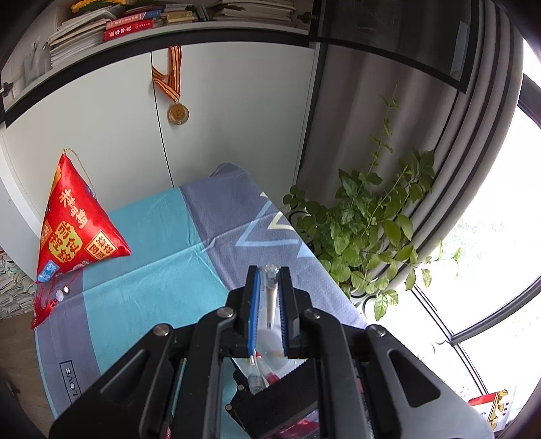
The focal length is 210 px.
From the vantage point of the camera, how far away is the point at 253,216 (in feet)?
1.249

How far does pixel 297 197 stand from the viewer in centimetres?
66.1

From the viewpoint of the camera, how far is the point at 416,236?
552 mm

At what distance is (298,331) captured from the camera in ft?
0.238

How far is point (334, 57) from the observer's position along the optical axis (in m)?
0.544

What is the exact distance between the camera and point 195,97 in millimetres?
468

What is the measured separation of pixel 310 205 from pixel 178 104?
0.512 metres

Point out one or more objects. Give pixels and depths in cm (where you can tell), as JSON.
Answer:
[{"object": "blue-grey tablecloth", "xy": [152, 236], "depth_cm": 33.0}, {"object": "red pyramid bag", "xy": [74, 220]}, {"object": "translucent cup", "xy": [270, 354], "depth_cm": 22.6}, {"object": "leafy plant", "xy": [365, 230], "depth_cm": 52.3}, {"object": "white pen", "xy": [270, 297]}]

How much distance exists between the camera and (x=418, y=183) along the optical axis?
1.589 feet

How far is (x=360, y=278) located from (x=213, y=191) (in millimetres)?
468

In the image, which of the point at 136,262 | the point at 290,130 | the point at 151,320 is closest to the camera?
the point at 151,320

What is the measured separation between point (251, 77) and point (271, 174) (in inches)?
16.40

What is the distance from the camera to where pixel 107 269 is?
0.270 meters

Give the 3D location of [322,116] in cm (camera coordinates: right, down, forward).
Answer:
(19.9, -41.2, 72.9)

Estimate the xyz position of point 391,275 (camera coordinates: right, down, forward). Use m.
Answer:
(0.356, 0.162, 0.527)

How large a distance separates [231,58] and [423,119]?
1.849 feet

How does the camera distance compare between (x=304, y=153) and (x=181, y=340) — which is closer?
(x=181, y=340)
